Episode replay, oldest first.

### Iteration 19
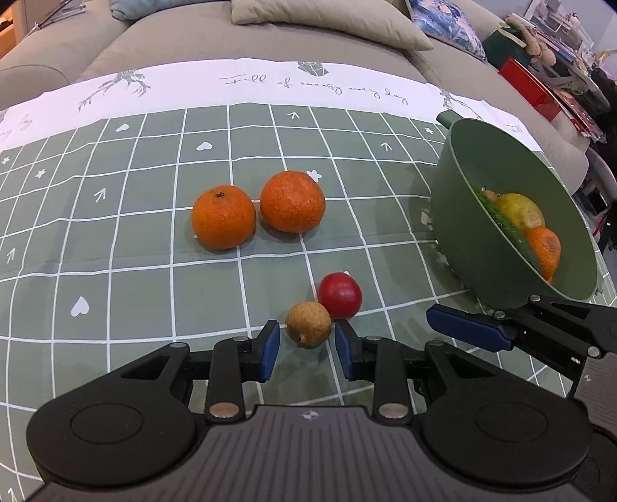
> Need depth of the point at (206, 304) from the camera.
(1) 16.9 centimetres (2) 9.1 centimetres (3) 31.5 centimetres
1
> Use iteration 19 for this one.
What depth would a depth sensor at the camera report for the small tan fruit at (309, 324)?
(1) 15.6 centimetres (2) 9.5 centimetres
1
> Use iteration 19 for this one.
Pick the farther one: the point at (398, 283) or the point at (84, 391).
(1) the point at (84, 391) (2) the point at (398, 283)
2

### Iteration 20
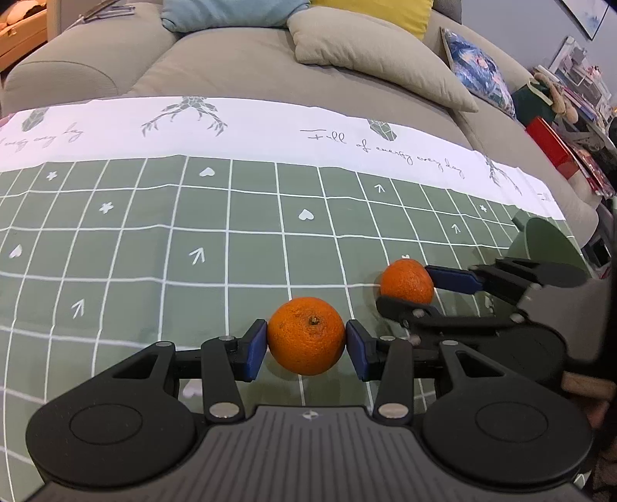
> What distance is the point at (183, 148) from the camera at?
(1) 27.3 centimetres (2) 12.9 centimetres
1
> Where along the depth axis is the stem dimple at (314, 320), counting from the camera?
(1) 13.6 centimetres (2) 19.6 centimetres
1
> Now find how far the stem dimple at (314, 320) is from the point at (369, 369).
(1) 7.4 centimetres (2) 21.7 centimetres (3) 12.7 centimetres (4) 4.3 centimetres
4
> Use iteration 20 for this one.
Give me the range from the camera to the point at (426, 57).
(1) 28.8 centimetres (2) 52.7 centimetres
2
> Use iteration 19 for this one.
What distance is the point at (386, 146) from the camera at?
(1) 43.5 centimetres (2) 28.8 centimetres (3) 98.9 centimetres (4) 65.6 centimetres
2
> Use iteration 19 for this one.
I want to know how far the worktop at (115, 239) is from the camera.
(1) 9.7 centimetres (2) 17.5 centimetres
2
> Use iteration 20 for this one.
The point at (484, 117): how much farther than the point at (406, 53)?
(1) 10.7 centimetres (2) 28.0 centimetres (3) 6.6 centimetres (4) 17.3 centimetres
4
